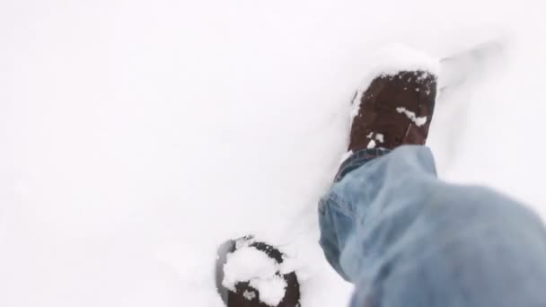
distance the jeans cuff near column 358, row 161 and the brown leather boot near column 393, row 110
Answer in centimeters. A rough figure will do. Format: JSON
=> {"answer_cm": 13}
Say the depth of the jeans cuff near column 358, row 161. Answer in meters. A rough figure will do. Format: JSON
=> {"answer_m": 0.83}
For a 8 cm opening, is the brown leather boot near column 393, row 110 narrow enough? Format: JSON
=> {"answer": false}
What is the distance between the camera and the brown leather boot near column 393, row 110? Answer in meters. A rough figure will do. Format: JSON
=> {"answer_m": 0.92}
